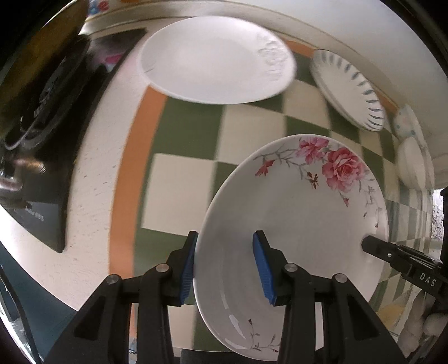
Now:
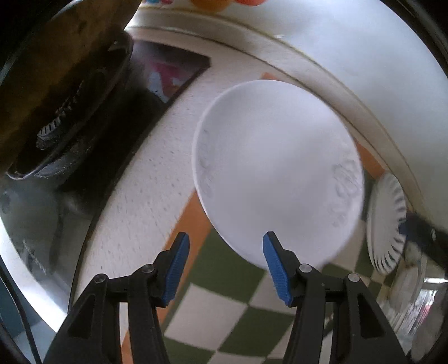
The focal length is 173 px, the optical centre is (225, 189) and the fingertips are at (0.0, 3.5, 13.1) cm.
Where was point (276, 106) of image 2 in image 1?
[198, 31]
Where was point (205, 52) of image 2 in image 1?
[140, 26]
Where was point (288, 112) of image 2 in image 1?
[207, 31]
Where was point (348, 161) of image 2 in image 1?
[270, 43]
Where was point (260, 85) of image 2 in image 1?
[181, 23]
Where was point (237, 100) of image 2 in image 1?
[166, 35]
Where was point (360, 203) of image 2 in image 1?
[292, 65]
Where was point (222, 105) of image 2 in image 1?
[155, 42]
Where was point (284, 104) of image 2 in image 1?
[201, 27]
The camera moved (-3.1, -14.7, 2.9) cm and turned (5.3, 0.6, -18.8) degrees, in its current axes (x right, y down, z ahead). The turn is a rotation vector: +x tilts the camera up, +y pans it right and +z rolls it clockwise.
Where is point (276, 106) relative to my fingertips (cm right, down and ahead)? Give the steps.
Match in image 1: (198, 31)
Lens distortion: too large to triangulate
Estimated depth ≈ 18.7 cm
Right of the camera ≈ 6.3 cm
Down from the camera ≈ -10.1 cm
From the fingertips = (right, down, depth) - fingertips = (6.3, -10.1, 18.7) - (0.0, 3.5, 13.1) = (6.3, -13.6, 5.6) cm
Is that point where the fingertips would close? no
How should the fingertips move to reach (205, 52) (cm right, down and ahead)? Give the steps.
Match in image 1: (140, 26)
Lens distortion: too large to triangulate
Estimated depth ≈ 20.3 cm
Right of the camera ≈ -3.1 cm
Down from the camera ≈ -21.2 cm
From the fingertips = (right, down, depth) - fingertips = (-3.1, -21.2, 20.3) - (0.0, 3.5, 13.1) = (-3.1, -24.7, 7.2) cm
Is that point where the fingertips would close? no
